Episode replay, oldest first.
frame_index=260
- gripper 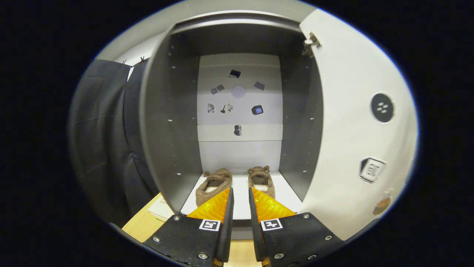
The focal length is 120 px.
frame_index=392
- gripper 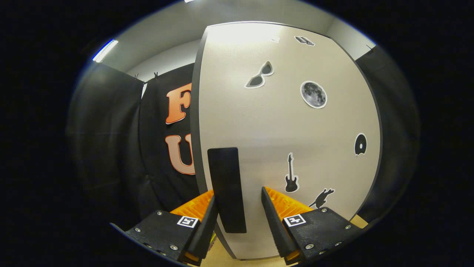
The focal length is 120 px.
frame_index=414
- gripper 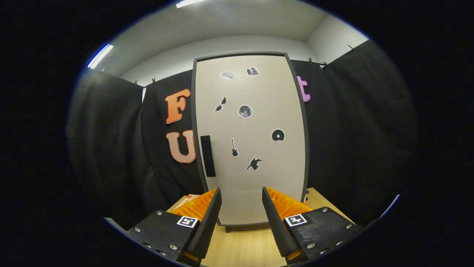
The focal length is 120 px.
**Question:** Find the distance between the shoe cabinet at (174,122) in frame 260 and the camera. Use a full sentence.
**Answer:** The camera's distance to the shoe cabinet at (174,122) in frame 260 comes out to 29.1 cm.

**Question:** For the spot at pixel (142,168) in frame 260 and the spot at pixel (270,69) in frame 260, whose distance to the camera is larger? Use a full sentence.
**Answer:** Between the spot at pixel (142,168) in frame 260 and the spot at pixel (270,69) in frame 260, the object deeper in the scene is the spot at pixel (142,168) in frame 260.

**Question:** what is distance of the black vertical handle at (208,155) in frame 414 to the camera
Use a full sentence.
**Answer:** As far as I can tell, the black vertical handle at (208,155) in frame 414 is 36.3 cm from the camera.

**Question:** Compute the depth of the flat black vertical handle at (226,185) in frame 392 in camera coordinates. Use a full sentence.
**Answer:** The flat black vertical handle at (226,185) in frame 392 sits 12.3 cm from the camera.

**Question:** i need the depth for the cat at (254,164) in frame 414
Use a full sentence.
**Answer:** The camera's distance to the cat at (254,164) in frame 414 comes out to 37.2 cm.

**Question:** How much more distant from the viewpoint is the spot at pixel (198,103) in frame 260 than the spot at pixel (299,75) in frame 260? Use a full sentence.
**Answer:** Measured from the camera, the spot at pixel (198,103) in frame 260 sits behind the spot at pixel (299,75) in frame 260 by 16.9 cm.

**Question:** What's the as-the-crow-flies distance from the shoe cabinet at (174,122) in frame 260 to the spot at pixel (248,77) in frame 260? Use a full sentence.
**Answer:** The straight-line distance between the shoe cabinet at (174,122) in frame 260 and the spot at pixel (248,77) in frame 260 is 35.5 cm.

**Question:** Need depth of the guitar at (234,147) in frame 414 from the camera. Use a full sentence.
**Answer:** Looking through the camera, the guitar at (234,147) in frame 414 is about 37.4 cm away.

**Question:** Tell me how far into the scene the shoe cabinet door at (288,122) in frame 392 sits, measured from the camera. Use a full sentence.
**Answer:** The distance from the camera to the shoe cabinet door at (288,122) in frame 392 is 14.8 cm.

